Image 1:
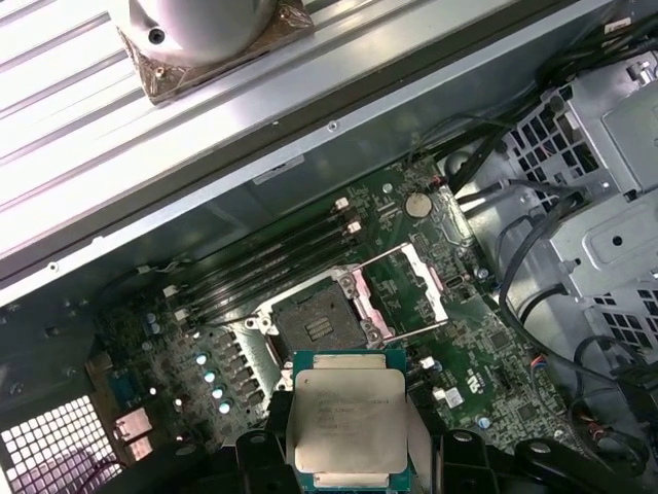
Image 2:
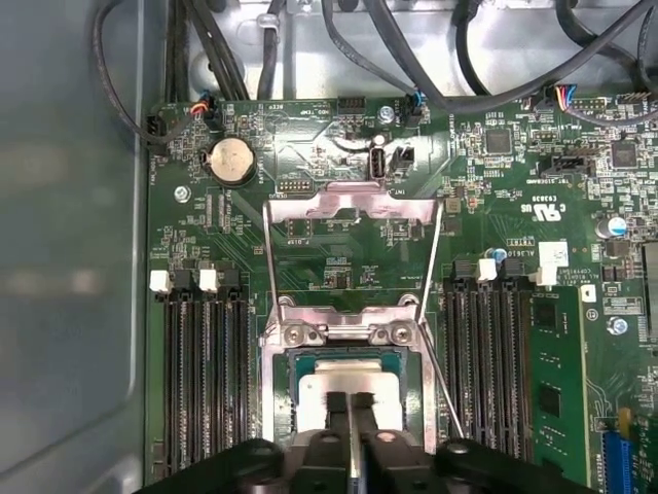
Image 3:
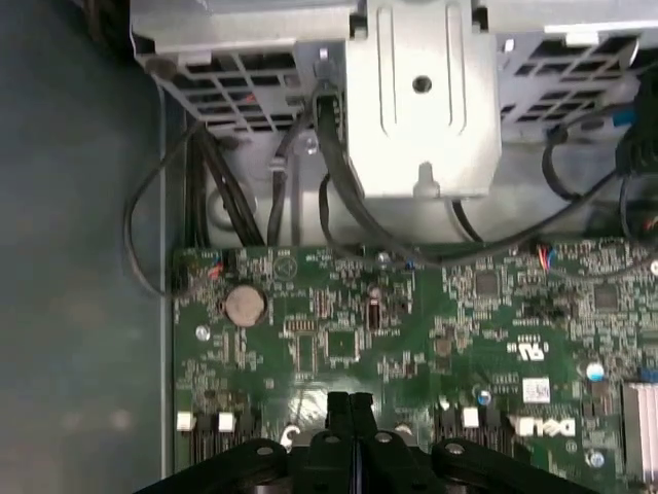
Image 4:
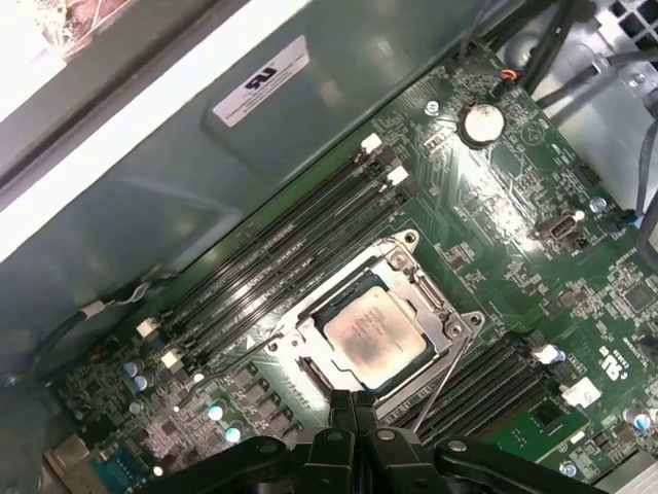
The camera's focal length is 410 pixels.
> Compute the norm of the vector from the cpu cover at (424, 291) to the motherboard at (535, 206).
0.075 m
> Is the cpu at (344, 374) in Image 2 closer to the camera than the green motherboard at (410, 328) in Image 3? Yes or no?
yes
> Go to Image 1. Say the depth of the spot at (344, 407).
0.154 m
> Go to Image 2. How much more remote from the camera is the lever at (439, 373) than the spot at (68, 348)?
0.044 m
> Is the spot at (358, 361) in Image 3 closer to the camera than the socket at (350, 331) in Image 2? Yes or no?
no
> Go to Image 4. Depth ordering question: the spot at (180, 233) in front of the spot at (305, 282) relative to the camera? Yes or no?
yes
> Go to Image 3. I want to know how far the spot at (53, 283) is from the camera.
0.132 m
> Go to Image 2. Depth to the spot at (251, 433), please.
0.177 m
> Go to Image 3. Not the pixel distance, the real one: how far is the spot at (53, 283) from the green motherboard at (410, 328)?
0.154 m
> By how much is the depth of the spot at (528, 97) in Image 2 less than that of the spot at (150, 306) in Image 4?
0.033 m
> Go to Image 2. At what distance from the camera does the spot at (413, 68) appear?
0.153 m
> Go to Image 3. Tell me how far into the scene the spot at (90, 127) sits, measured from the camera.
0.154 m
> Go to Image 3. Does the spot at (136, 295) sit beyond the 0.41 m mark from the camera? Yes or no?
no
